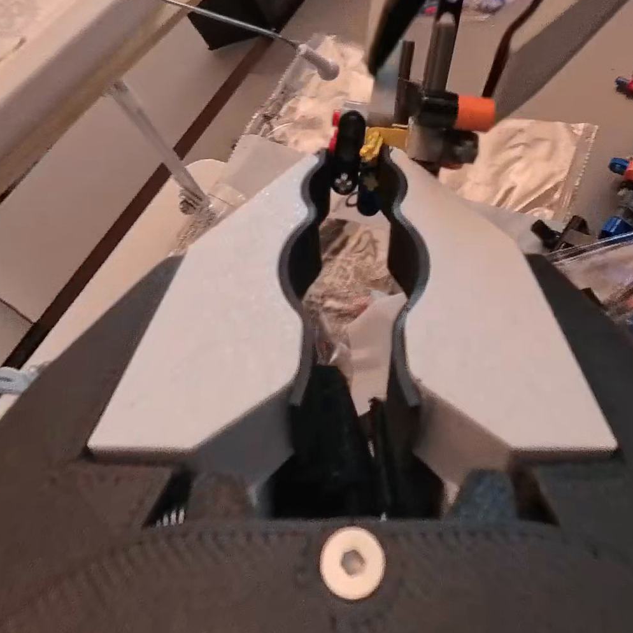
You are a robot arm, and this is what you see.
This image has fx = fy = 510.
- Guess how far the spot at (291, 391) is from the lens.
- 74 mm
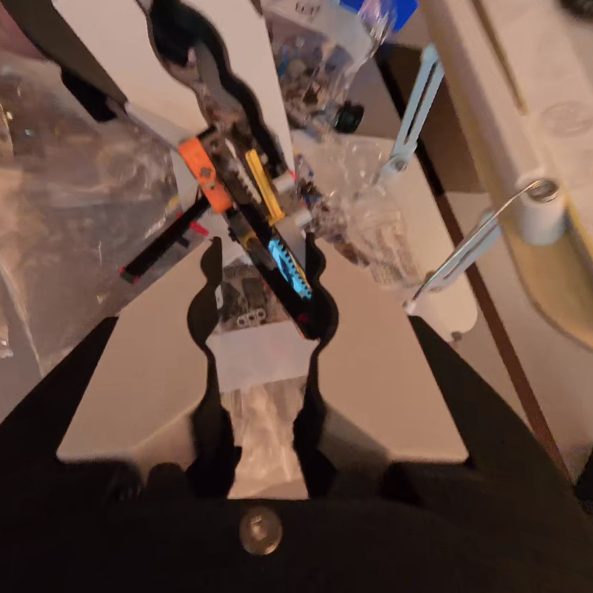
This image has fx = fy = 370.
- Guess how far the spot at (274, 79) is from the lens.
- 148 mm
